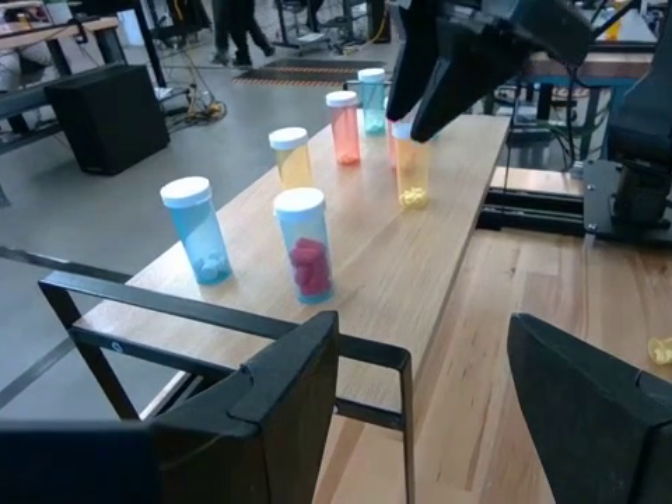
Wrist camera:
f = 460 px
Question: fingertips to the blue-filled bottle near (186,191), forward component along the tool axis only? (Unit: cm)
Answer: 14.6

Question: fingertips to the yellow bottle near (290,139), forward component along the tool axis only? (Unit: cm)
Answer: 21.9

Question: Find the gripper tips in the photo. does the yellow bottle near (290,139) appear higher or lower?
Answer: higher

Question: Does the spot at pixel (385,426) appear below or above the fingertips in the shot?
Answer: below

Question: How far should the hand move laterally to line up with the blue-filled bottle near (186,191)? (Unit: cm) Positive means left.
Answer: 12.2

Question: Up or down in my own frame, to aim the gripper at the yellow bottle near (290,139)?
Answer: up

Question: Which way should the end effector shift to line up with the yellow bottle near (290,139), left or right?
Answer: left

